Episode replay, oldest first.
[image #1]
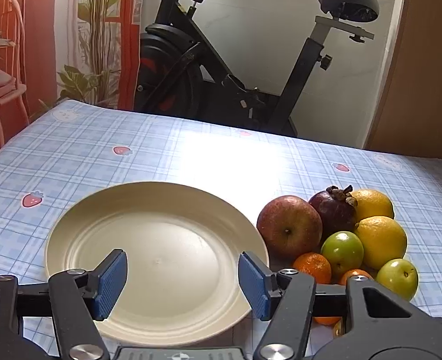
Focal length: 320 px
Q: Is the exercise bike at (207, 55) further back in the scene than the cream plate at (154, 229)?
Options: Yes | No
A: Yes
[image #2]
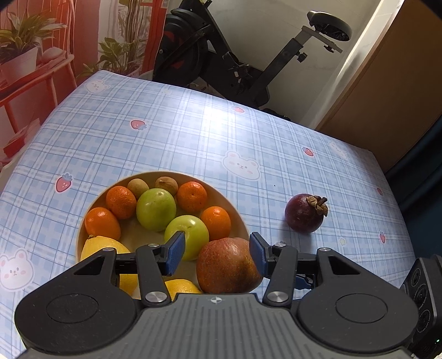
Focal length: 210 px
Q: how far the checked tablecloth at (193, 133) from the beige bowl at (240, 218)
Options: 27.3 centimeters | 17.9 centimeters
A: 17.9 centimeters
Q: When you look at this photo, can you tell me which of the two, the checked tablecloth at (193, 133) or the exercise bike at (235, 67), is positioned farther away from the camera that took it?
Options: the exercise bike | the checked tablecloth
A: the exercise bike
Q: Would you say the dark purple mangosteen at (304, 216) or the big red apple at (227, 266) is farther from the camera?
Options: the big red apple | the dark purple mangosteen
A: the dark purple mangosteen
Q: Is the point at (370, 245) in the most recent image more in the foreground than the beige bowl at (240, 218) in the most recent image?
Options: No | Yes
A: No
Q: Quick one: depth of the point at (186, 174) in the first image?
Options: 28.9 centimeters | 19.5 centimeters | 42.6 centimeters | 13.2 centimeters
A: 42.6 centimeters
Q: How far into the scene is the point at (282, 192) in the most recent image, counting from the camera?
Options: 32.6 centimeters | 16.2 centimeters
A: 32.6 centimeters
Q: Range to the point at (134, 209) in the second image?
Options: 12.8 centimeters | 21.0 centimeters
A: 21.0 centimeters
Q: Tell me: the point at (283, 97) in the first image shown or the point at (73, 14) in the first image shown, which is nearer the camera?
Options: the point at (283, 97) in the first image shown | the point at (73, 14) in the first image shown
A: the point at (73, 14) in the first image shown
